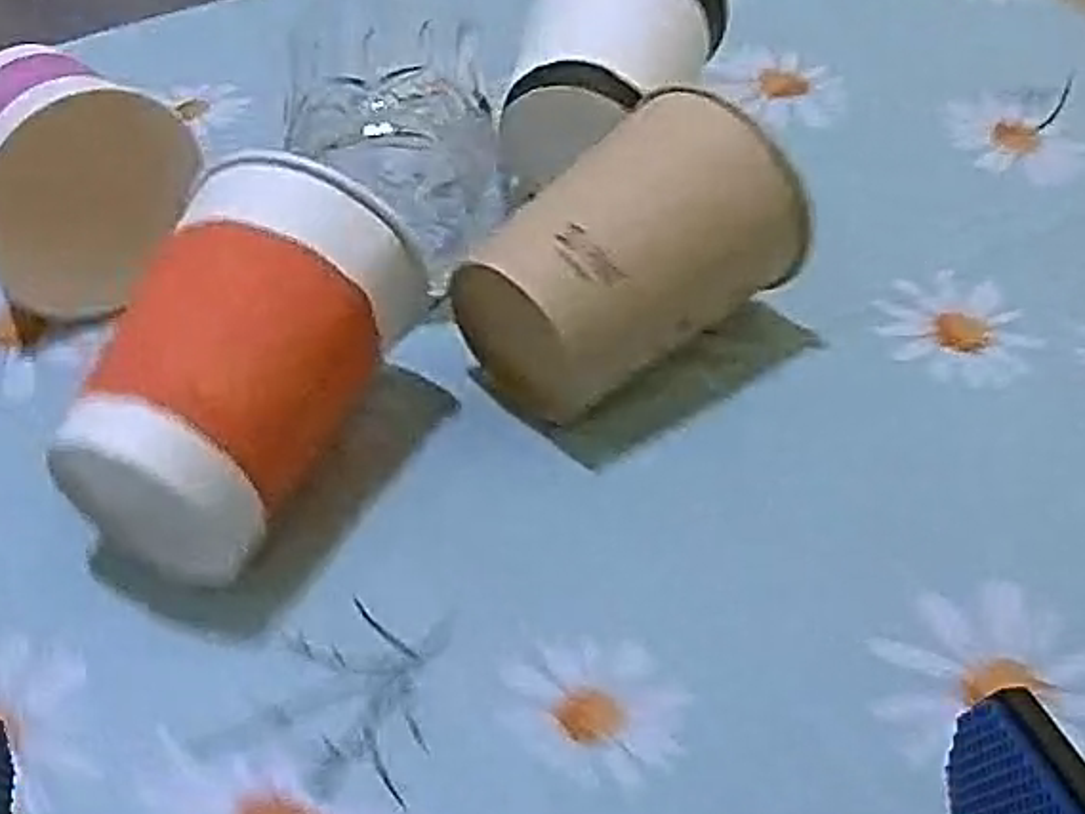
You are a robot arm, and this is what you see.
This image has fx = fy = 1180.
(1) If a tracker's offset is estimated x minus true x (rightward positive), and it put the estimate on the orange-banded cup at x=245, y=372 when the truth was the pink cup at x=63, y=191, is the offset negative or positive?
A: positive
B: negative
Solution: A: positive
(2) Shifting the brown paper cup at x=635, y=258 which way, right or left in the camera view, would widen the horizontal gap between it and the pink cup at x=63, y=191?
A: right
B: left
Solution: A: right
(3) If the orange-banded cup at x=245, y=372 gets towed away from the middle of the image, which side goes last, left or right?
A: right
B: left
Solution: A: right
